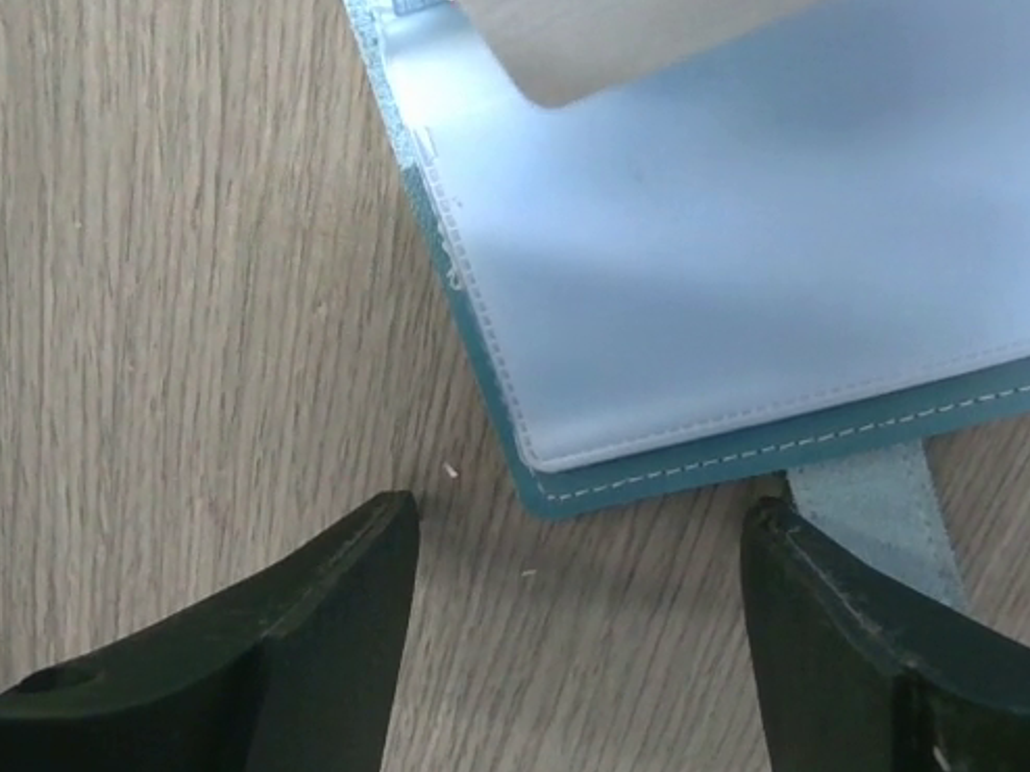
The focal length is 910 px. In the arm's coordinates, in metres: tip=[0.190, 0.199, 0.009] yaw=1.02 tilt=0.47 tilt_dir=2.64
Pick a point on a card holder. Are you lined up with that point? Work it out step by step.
Card holder: at (843, 245)
Spot straight below the gripper: (571, 512)
Error right in the image ~ 0.036 m
Error up in the image ~ 0.048 m
Image right, in the arm's axes = (cos(yaw), sin(yaw)) = (cos(1.02), sin(1.02)) = (0.523, 0.852)
Image up, in the arm's axes = (-sin(yaw), cos(yaw)) = (-0.852, 0.523)
Move = error right * image right + error up * image up = 0.036 * (0.523, 0.852) + 0.048 * (-0.852, 0.523) = (-0.022, 0.056) m
New position = tip + move = (0.190, 0.199) + (-0.022, 0.056) = (0.168, 0.255) m
Length of the move = sqrt((-0.022)**2 + 0.056**2) = 0.060 m
Lined up (within 0.02 m)? 0.060 >= 0.02, so no
